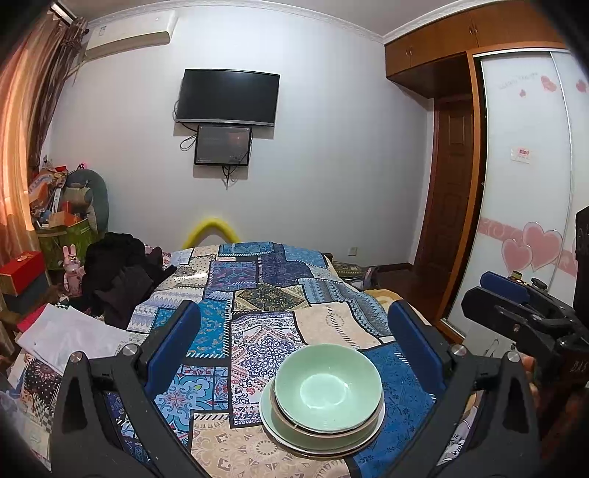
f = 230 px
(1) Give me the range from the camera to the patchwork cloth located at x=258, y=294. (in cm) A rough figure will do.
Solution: 67
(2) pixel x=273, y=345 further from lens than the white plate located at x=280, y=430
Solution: yes
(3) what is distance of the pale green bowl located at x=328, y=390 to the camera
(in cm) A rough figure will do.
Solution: 28
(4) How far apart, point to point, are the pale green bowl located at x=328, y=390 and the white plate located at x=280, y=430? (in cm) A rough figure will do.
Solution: 10
